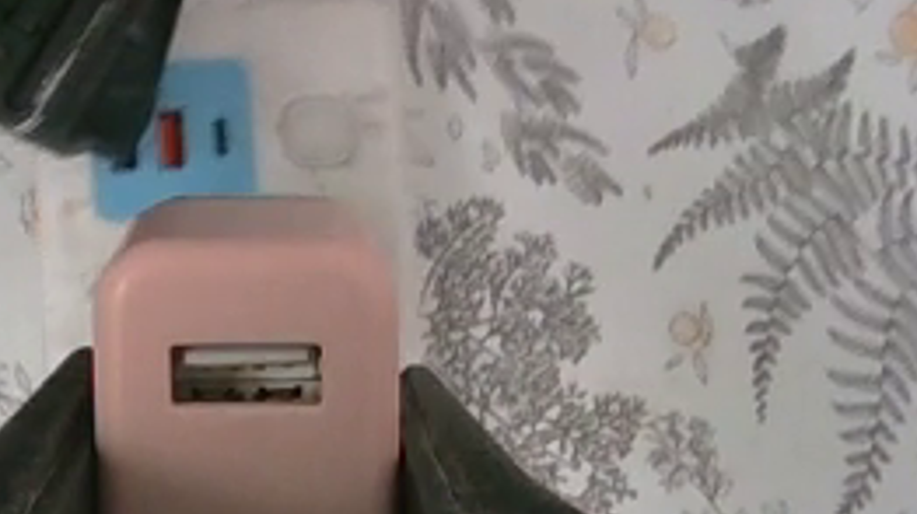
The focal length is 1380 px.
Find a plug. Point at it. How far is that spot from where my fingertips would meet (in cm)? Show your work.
Where the fingertips would meet: pixel (256, 392), depth ≈ 14.9 cm
Plug: pixel (246, 309), depth ≈ 11.4 cm
Ahead = object depth - fingertip depth = 11.4 - 14.9 = -3.5 cm
Right of the fingertips ≈ 0.0 cm
Down from the fingertips ≈ -1.1 cm
Total distance = √(ahead² + right² + down²) = √((-3.5)² + 0.0² + (-1.1)²) = 3.7 cm
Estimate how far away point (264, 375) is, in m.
0.114
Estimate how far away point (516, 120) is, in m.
0.332
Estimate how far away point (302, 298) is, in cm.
11.3
